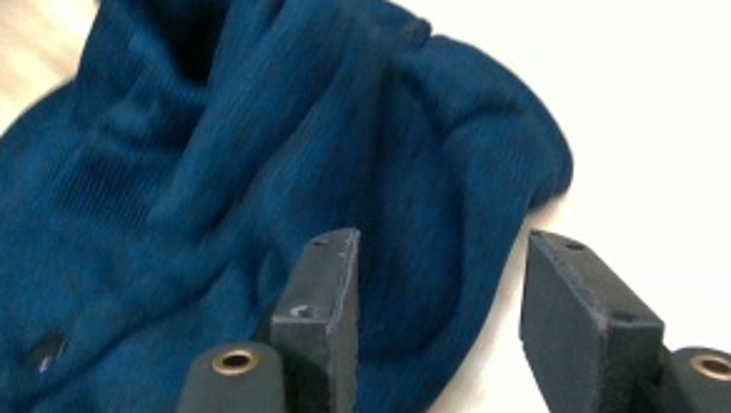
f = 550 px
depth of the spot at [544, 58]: 22.9 cm
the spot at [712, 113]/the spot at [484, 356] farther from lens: the spot at [712, 113]
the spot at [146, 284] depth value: 18.4 cm
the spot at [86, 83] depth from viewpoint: 23.2 cm
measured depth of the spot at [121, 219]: 20.5 cm
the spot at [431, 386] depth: 15.7 cm
